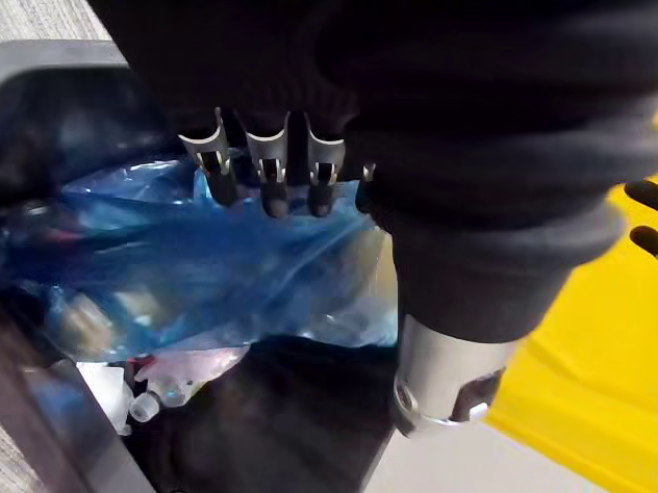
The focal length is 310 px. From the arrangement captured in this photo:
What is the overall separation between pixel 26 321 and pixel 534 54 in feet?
0.567

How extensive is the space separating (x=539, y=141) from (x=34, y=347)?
169mm

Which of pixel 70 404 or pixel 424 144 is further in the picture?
pixel 70 404

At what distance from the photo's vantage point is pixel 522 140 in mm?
42

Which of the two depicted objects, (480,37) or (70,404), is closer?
(480,37)

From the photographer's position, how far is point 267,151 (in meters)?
0.123

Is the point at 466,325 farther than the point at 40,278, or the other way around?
the point at 40,278

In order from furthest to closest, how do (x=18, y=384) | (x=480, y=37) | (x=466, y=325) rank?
(x=18, y=384) → (x=466, y=325) → (x=480, y=37)

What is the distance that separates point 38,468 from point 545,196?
0.179m

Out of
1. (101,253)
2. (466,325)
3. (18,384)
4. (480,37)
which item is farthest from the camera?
(101,253)

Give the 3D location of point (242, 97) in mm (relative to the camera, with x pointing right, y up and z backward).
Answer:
(-17, 28, -61)

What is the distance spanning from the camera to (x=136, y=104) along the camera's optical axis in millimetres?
112

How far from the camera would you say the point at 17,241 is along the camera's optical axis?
0.419 feet

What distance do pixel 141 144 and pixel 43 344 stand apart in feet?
0.309

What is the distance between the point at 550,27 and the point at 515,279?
45 mm

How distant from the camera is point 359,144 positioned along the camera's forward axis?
0.208ft

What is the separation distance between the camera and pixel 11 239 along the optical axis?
0.127 metres

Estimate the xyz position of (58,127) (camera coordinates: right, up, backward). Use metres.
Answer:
(-0.088, 0.039, -0.106)

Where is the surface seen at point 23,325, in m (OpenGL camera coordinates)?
(-0.117, -0.030, -0.122)

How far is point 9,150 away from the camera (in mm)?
94

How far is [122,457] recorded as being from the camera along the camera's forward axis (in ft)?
0.542

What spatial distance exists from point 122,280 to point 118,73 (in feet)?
0.268

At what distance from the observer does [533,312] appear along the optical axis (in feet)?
0.230
